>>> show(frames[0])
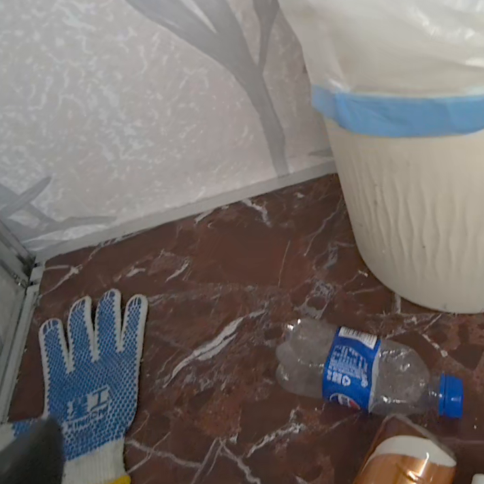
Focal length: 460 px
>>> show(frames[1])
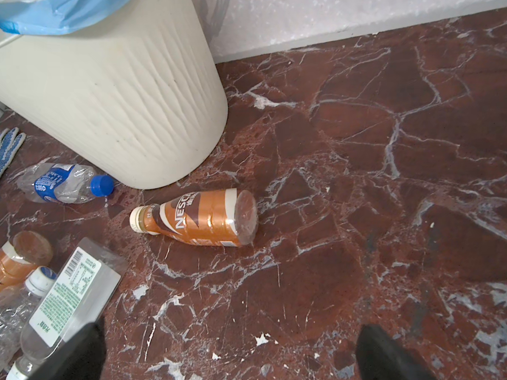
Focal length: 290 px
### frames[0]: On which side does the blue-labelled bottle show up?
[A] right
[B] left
[A]

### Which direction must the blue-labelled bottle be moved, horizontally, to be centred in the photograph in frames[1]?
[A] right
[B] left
[A]

